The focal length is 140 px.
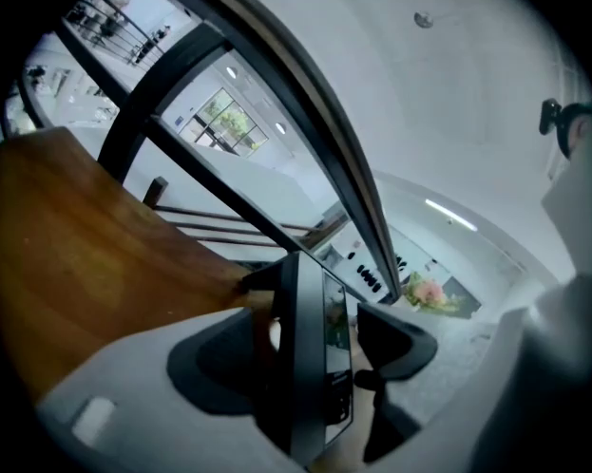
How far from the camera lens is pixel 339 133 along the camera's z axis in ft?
0.791

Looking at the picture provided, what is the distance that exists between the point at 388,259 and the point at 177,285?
0.724 meters

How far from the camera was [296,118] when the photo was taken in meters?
0.220

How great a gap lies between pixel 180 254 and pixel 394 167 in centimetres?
321.1

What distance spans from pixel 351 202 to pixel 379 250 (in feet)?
0.943

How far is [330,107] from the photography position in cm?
20.9

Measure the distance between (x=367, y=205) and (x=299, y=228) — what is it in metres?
2.266

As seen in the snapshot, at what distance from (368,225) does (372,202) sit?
79 millimetres

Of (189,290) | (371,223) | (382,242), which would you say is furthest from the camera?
(382,242)

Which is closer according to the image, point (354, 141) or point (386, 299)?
point (354, 141)

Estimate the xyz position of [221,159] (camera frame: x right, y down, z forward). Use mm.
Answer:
(-872, -908, 1469)

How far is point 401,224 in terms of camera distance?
13.422 feet

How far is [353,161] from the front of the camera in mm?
283

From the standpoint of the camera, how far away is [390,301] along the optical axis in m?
1.193

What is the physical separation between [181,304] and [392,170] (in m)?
3.201

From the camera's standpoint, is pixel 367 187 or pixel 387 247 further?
pixel 387 247

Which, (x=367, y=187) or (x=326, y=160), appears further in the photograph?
(x=367, y=187)

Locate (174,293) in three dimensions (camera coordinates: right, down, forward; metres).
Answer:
(-0.152, 0.071, 0.142)

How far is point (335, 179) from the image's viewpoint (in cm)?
31.0

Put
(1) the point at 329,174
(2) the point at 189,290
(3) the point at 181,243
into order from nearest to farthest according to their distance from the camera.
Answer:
(2) the point at 189,290
(3) the point at 181,243
(1) the point at 329,174

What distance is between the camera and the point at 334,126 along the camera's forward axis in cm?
23.1

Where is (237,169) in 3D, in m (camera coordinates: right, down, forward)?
(-0.724, -0.821, 1.606)

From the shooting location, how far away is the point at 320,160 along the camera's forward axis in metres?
0.282
